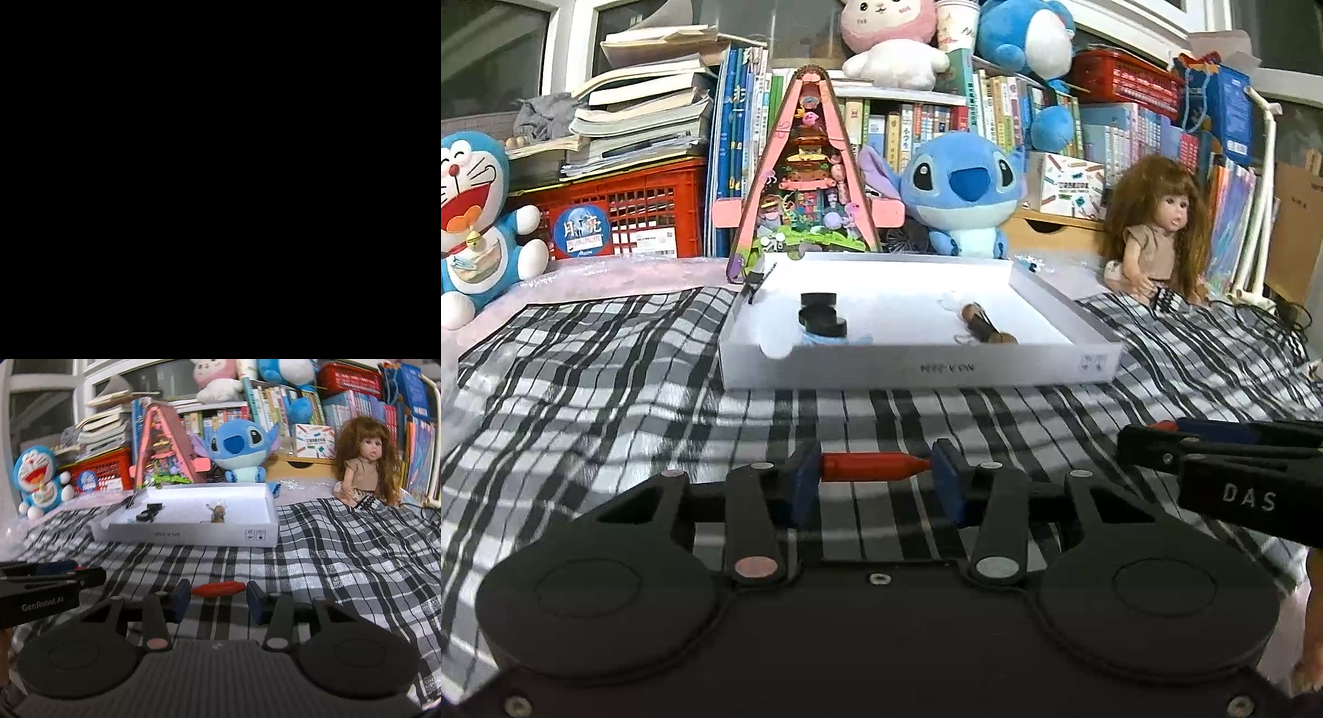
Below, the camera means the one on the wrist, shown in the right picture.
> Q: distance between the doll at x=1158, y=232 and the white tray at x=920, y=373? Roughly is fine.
Straight line: 50 centimetres.
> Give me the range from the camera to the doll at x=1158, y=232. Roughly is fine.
About 50 centimetres from the camera.
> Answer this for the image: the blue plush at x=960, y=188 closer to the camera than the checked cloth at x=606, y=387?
no
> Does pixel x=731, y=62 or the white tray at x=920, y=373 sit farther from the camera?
Pixel x=731, y=62 is more distant.
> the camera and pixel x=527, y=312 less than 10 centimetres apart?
no
